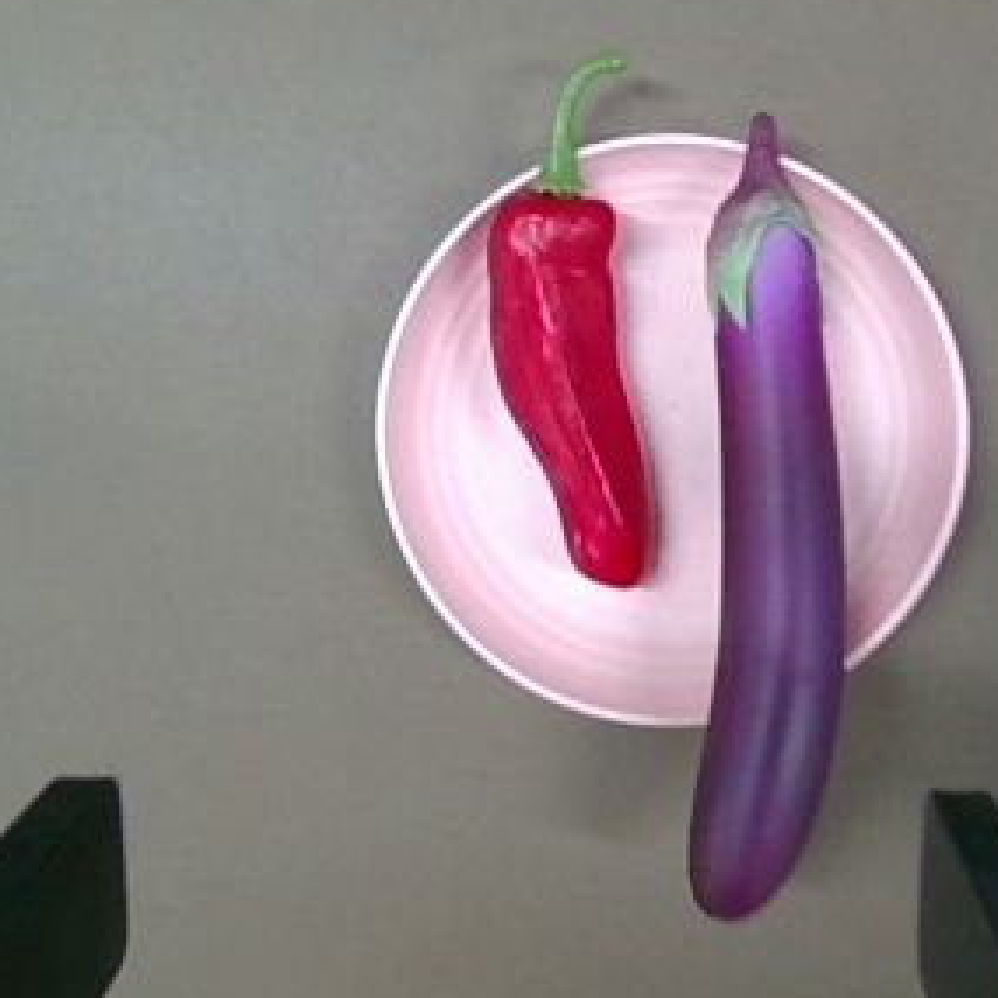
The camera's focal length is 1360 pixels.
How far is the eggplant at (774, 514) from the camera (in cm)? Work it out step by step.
Actual size ≈ 22.6 cm
Endpoints: (763, 903), (785, 175)
Apparent size = √((785 − 763)² + (903 − 175)²) = 728 px
Distance = focal length × actual size ÷ apparent size = 1360 × 22.6 ÷ 728 = 42.2 cm
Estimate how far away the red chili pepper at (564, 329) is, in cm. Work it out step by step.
Actual size ≈ 15.0 cm
Endpoints: (553, 113), (578, 567)
Apparent size = √((578 − 553)² + (567 − 113)²) = 455 px
Distance = focal length × actual size ÷ apparent size = 1360 × 15.0 ÷ 455 = 44.8 cm
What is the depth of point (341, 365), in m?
0.489
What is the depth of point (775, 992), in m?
0.473
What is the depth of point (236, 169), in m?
0.493
